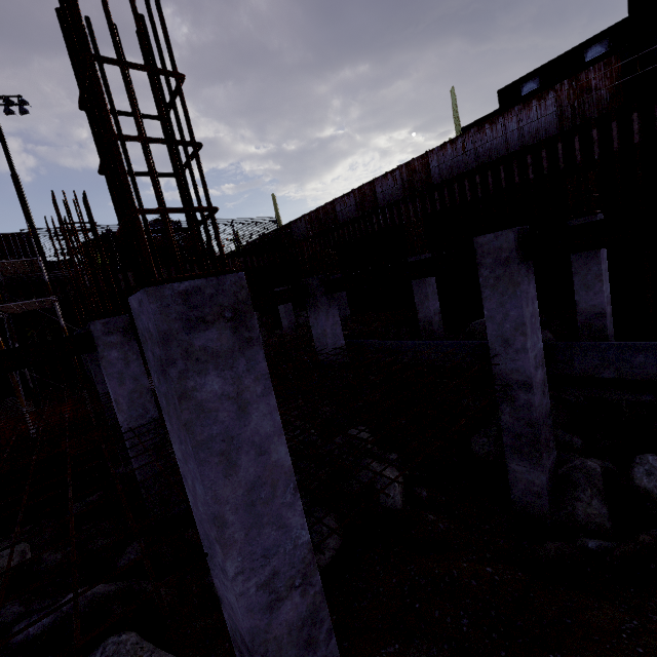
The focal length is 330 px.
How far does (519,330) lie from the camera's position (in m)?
5.16

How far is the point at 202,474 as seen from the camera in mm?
1990

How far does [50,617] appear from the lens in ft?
14.2

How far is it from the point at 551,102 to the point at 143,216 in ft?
57.8

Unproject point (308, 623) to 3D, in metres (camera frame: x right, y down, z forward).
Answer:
(-0.15, 2.20, 2.45)

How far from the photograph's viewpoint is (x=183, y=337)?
6.36ft

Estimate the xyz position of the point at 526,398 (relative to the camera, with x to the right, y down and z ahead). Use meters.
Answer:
(3.23, 1.15, 5.36)

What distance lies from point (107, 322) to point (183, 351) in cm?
501

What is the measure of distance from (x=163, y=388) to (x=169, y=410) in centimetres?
15

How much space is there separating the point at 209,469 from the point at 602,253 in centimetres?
1010

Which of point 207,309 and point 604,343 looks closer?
point 207,309

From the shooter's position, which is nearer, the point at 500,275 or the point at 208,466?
the point at 208,466

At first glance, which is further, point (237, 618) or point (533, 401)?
point (533, 401)

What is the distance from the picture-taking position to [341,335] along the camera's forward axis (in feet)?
30.7

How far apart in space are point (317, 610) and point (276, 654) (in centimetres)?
37

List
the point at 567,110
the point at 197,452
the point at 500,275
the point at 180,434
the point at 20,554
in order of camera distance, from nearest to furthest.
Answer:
the point at 197,452
the point at 180,434
the point at 500,275
the point at 20,554
the point at 567,110

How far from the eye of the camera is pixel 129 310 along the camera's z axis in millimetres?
19828

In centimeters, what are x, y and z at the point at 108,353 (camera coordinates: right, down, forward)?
(-394, 45, 587)

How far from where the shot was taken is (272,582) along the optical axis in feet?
7.43

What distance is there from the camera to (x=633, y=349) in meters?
5.84

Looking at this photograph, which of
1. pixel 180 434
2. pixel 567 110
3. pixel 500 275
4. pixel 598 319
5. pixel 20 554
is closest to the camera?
pixel 180 434

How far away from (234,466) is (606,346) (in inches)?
280

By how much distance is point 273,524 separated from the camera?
7.48 feet
